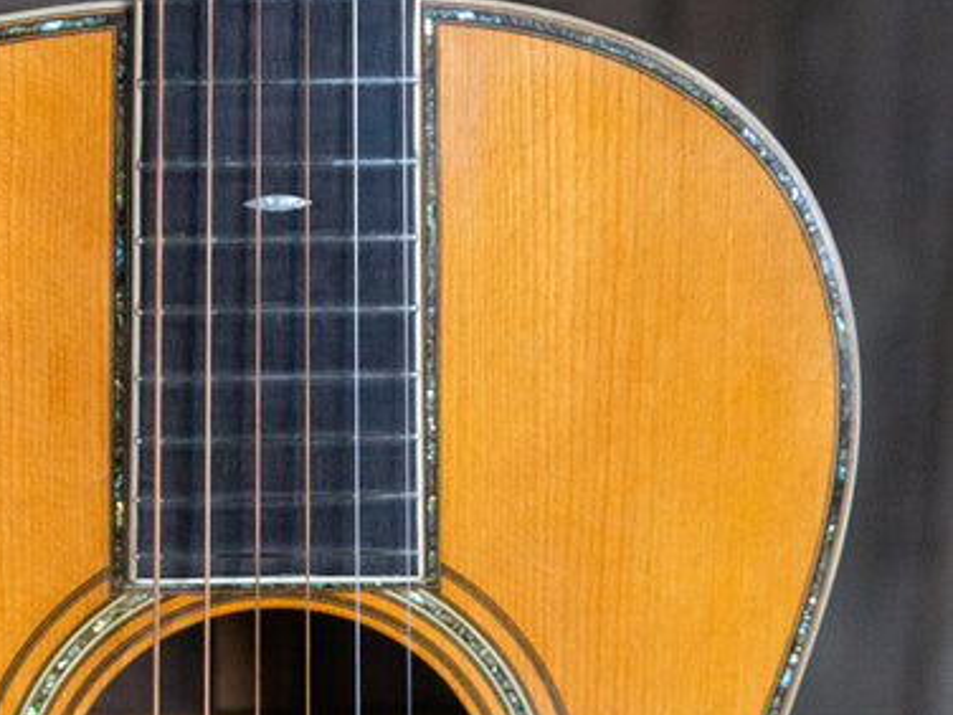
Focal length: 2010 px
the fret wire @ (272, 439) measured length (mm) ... 58
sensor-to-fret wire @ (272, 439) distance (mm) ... 410
